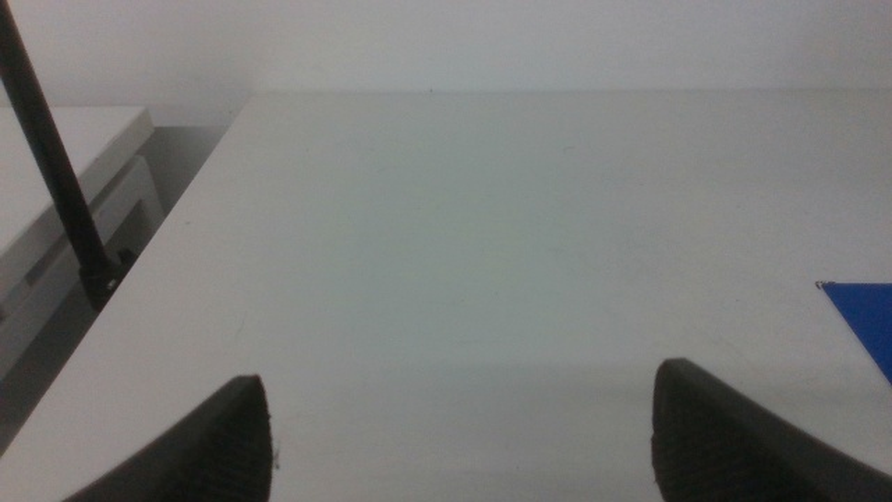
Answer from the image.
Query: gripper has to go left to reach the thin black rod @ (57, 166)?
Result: yes
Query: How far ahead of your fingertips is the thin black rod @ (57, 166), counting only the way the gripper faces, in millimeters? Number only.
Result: 288
